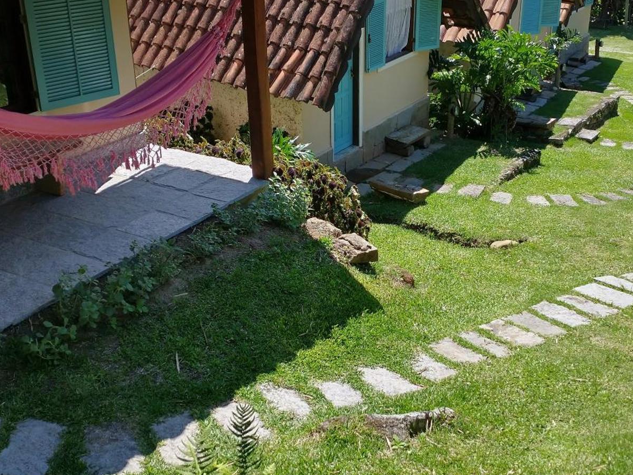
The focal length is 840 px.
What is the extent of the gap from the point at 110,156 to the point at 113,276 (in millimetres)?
1159

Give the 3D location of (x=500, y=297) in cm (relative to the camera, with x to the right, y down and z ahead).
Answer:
(164, 54, 735)

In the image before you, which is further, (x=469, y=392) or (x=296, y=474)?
(x=469, y=392)

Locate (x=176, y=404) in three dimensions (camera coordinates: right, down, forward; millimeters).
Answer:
(-829, 995, 5112)

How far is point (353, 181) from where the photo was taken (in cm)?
1038

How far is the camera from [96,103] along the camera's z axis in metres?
7.72

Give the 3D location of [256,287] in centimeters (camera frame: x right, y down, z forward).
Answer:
(-44, 37, 636)

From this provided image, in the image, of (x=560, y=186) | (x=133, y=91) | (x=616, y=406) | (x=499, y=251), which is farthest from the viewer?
(x=560, y=186)

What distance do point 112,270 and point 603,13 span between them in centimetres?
2103

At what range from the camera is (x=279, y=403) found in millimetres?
5301

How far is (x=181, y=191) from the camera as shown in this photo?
7.53 metres

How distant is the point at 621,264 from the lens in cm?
829

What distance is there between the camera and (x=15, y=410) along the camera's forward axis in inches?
190

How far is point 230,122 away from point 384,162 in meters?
2.29

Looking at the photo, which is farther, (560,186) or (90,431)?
(560,186)

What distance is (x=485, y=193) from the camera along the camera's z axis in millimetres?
10258

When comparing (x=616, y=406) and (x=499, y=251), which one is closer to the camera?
(x=616, y=406)

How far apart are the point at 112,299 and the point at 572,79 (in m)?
13.6

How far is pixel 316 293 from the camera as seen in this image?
21.4 ft

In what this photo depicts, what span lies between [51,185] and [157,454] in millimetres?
3502

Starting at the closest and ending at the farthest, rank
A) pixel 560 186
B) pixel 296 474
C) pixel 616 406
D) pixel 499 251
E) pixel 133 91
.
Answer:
pixel 296 474 < pixel 616 406 < pixel 133 91 < pixel 499 251 < pixel 560 186

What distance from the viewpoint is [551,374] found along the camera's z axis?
5.88 m

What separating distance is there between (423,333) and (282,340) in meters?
1.21
